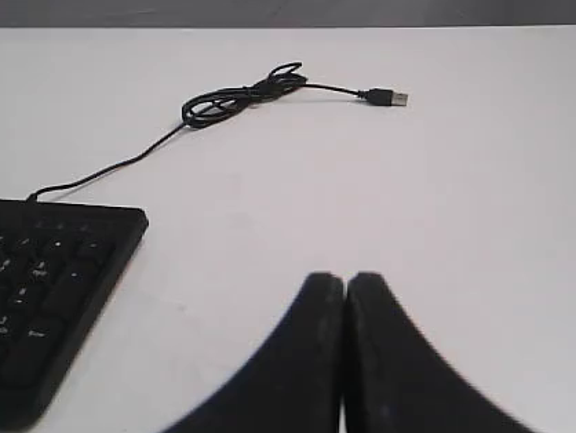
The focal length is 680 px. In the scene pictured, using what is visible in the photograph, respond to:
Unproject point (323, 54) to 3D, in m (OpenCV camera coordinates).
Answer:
(0.033, -0.151, 0.625)

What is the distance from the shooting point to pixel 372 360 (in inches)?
3.41

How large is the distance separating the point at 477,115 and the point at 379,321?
459mm

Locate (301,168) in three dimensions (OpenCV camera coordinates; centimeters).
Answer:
(0.9, -3.3, 47.7)

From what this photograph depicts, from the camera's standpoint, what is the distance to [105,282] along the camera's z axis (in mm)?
375

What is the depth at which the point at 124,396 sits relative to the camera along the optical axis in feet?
1.10

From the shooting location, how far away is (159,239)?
16.71 inches

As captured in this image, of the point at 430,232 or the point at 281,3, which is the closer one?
the point at 430,232

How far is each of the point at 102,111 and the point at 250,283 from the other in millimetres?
246

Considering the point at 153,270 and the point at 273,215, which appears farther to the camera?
the point at 273,215

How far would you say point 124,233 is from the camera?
1.308 ft

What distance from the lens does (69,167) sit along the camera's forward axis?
494mm

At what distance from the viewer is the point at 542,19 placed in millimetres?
1099

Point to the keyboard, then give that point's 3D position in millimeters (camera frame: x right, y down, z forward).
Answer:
(7,306), at (-139, 44, 357)

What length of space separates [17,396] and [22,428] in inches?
0.58

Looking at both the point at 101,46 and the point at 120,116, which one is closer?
the point at 120,116

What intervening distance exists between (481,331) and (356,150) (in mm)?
185

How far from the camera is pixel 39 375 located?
32.5cm
